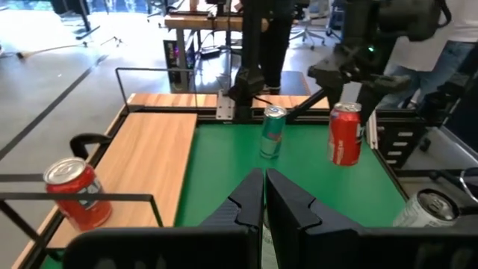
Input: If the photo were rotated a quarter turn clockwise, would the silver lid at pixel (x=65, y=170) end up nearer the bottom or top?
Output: top
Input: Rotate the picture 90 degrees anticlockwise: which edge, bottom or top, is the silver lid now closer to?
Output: bottom
